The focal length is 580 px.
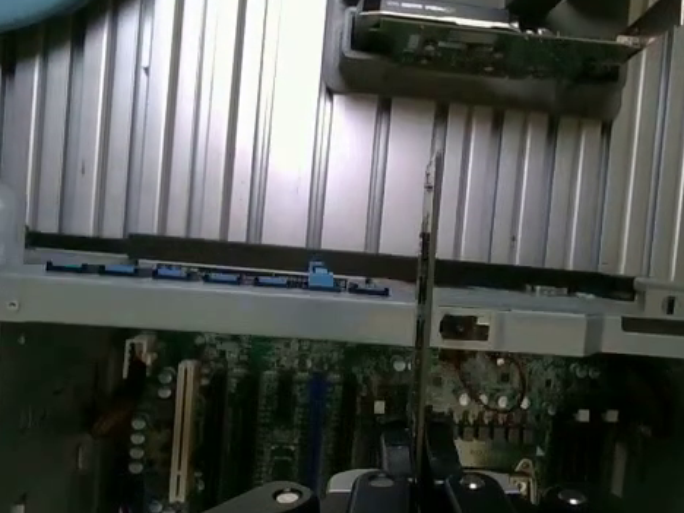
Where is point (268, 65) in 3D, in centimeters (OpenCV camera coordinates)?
(-4.8, -12.4, 37.8)

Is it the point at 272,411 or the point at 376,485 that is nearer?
the point at 376,485

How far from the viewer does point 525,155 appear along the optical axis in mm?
393

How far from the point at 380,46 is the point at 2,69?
0.236 metres

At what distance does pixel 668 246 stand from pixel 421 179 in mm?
185

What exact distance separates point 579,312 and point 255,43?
0.871 feet

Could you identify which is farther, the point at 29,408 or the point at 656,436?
the point at 656,436

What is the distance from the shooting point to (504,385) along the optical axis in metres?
0.378

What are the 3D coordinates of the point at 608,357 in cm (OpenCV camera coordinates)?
(18.2, 6.9, 38.2)

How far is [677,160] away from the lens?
39.9cm

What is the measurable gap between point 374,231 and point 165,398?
17.0 cm

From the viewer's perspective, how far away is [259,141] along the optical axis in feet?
1.243

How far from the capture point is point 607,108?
15.43 inches

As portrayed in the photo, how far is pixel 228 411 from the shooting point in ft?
1.195

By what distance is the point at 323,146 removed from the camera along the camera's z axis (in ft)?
1.255

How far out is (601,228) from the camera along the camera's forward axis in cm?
39.5

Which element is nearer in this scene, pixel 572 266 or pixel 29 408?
pixel 29 408
